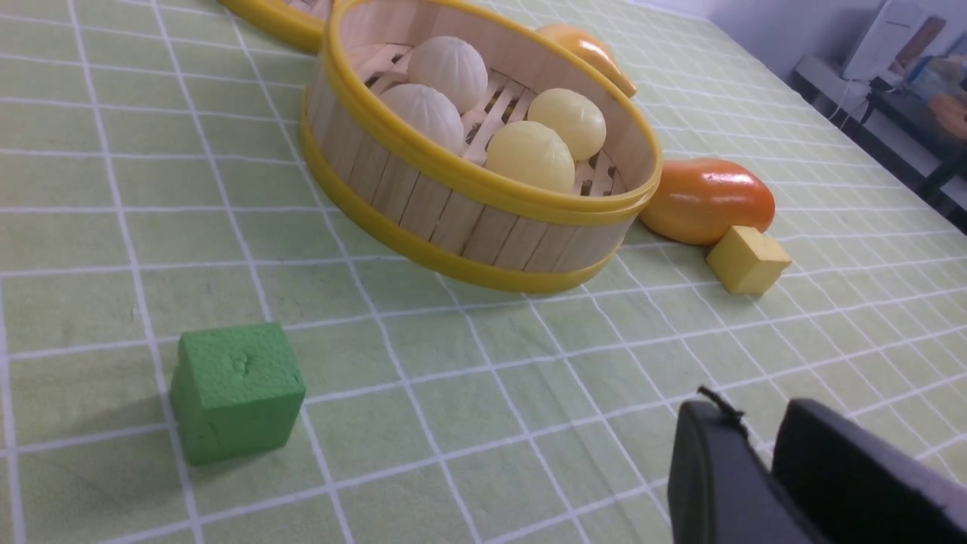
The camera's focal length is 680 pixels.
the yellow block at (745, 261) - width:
4.6 cm.
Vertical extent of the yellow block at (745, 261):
3.5 cm.
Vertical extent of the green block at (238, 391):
3.4 cm.
